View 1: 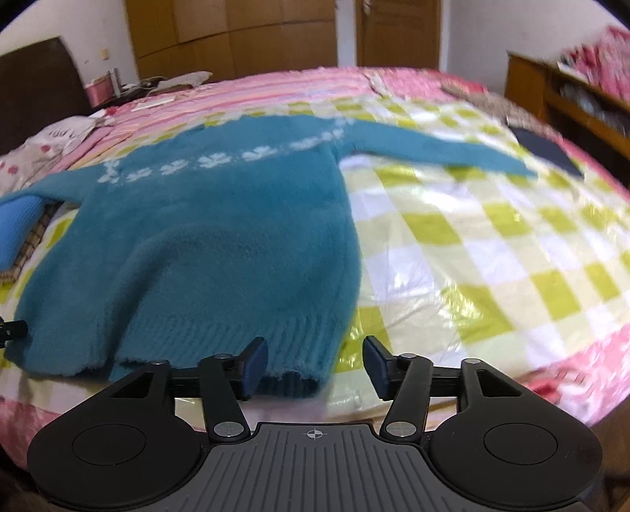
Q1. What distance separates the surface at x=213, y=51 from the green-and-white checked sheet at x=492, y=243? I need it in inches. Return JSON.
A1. {"result_in": 95.2}

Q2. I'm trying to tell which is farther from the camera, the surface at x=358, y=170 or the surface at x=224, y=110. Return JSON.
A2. {"result": "surface at x=224, y=110"}

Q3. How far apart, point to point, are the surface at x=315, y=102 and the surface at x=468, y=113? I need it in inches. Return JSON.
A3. {"result_in": 15.8}

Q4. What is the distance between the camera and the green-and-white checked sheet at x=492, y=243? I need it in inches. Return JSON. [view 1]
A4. {"result_in": 10.9}

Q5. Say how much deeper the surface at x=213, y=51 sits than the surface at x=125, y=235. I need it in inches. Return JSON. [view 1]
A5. {"result_in": 55.0}

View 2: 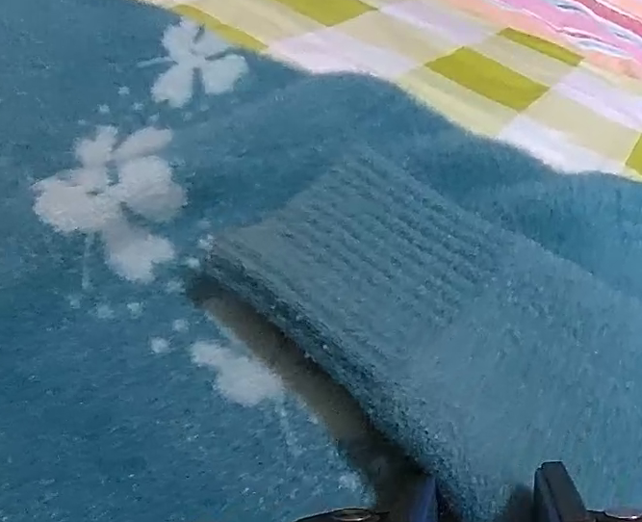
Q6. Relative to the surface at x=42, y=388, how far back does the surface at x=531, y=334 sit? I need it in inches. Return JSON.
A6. {"result_in": 1.3}

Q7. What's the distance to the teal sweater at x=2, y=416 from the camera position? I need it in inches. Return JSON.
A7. {"result_in": 6.0}

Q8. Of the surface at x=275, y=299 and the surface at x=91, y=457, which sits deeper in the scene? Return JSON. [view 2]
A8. {"result": "surface at x=275, y=299"}

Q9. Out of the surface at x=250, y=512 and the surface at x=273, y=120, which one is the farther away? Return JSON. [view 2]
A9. {"result": "surface at x=273, y=120"}

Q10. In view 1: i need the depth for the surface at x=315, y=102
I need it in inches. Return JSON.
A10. {"result_in": 26.5}

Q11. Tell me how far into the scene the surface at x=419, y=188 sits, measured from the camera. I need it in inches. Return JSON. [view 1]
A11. {"result_in": 13.7}

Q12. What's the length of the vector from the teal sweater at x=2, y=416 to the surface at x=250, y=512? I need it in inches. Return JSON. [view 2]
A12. {"result_in": 2.4}

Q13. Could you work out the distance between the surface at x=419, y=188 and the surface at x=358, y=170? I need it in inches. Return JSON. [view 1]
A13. {"result_in": 3.4}

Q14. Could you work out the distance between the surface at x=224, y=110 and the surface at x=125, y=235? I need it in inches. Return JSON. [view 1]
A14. {"result_in": 21.8}

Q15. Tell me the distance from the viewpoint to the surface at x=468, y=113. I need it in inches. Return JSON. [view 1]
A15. {"result_in": 23.7}

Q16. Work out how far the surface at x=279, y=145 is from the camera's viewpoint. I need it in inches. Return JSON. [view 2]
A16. {"result_in": 9.3}

